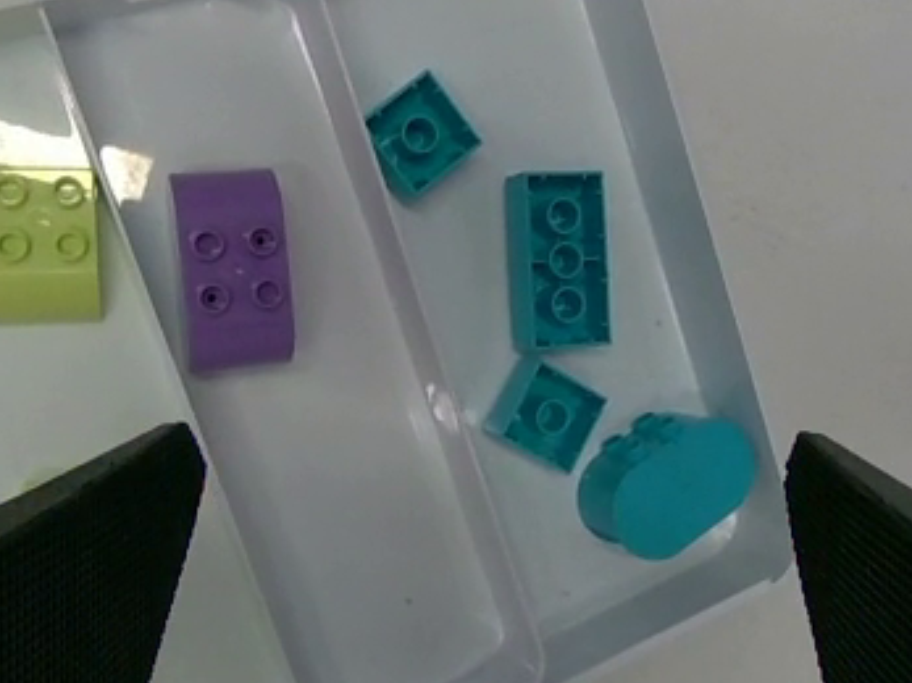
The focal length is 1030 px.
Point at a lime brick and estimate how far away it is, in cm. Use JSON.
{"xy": [43, 242], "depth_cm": 30.8}
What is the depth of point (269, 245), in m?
0.315
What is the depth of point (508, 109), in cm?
38.5
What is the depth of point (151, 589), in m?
0.133
